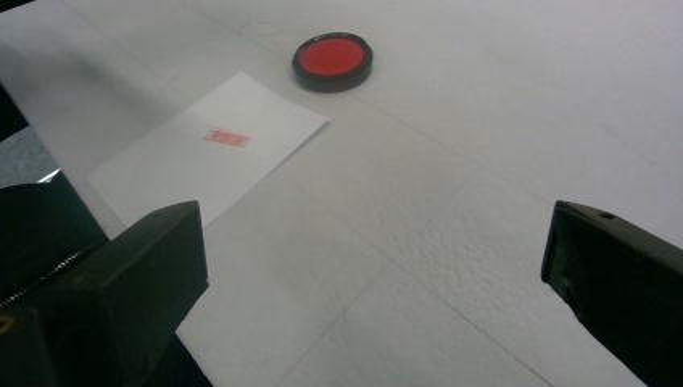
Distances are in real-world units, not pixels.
Any idea how far point (x=525, y=34) is from point (x=29, y=278)? Reply in plain English. The distance is about 422 mm.
What's the depth of point (x=29, y=278) in this frame? Reply in plain English. About 213 mm.
Which one's further back, point (x=242, y=218) or point (x=525, y=34)? Reply in plain English. Point (x=525, y=34), it's more distant.
Need depth of point (x=258, y=274) from the camera. Reply in plain English. Its depth is about 199 mm.
closest to cam between point (x=176, y=97) and point (x=115, y=282)? Reply in plain English. point (x=115, y=282)
What distance separates point (x=276, y=131) from the camera? Reply in plain English. Approximately 266 mm.
